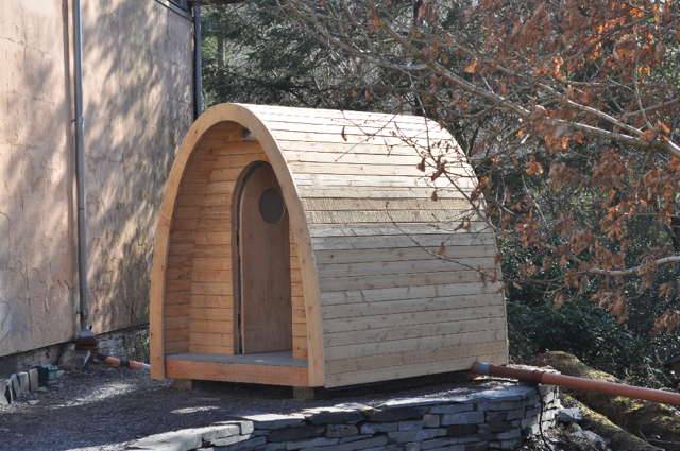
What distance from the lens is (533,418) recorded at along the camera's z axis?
50.2 ft

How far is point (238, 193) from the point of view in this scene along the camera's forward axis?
52.5 feet

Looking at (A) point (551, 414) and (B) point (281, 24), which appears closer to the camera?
(A) point (551, 414)

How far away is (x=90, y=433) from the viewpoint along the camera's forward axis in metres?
12.8

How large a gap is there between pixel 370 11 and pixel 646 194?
2.08 metres

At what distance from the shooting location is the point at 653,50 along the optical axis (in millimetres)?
9238

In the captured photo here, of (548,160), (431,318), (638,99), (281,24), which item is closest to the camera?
(638,99)

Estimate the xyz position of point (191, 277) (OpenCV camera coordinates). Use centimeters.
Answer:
(-141, 50, 1633)

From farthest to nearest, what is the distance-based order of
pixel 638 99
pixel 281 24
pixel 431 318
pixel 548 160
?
pixel 281 24, pixel 548 160, pixel 431 318, pixel 638 99

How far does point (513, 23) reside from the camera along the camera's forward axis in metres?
10.3

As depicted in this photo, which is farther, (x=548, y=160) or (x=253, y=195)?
(x=548, y=160)

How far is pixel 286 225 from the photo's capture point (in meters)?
16.3

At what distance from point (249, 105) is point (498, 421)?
350 cm

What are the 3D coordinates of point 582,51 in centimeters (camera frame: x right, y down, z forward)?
(135, -97, 954)

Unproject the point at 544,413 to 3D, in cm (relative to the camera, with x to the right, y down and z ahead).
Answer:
(186, 171, 1561)

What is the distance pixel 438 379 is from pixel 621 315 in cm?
655

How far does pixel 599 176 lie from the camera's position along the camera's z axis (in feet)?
29.0

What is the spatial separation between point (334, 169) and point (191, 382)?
265cm

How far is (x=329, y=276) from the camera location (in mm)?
13895

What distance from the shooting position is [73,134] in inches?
734

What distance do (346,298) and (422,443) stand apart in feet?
4.39

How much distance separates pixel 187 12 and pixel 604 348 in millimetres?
7949

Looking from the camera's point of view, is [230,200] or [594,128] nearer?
[594,128]
